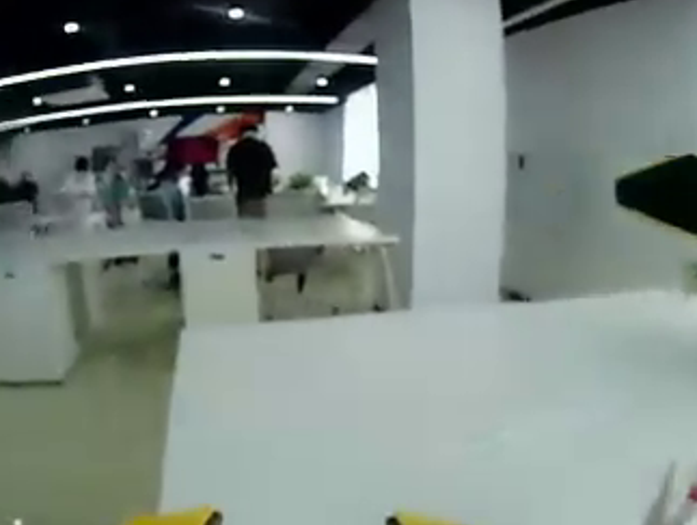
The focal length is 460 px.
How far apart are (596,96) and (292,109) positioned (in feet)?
10.670

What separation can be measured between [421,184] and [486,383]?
2079mm

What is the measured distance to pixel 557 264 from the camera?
315.4 centimetres

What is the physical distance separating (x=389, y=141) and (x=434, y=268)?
90.8 centimetres

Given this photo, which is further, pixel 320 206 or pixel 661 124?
pixel 320 206

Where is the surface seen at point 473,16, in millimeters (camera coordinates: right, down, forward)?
(848, -1623, 2624)

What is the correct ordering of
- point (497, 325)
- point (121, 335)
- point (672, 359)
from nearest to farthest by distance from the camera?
1. point (672, 359)
2. point (497, 325)
3. point (121, 335)

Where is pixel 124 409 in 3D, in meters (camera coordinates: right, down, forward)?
(-1.133, 0.734, 2.032)

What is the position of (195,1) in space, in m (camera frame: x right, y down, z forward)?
(-1.175, -2.154, 3.127)

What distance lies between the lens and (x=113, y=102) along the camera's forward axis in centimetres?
444.4

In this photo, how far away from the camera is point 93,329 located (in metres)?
3.000

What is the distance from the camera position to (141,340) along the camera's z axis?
2899mm

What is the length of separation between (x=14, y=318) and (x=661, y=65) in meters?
4.033

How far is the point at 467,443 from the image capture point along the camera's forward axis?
0.605 meters

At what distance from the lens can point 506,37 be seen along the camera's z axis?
3421 mm

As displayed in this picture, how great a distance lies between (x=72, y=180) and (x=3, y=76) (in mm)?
1458

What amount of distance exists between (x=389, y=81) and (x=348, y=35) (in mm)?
1267

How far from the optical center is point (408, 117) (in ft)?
8.974

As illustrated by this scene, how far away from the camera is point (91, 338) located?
9.478 ft

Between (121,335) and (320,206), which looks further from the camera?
(320,206)

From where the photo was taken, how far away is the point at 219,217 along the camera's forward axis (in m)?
3.661

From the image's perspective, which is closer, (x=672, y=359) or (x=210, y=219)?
(x=672, y=359)

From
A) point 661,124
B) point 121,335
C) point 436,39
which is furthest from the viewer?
point 121,335
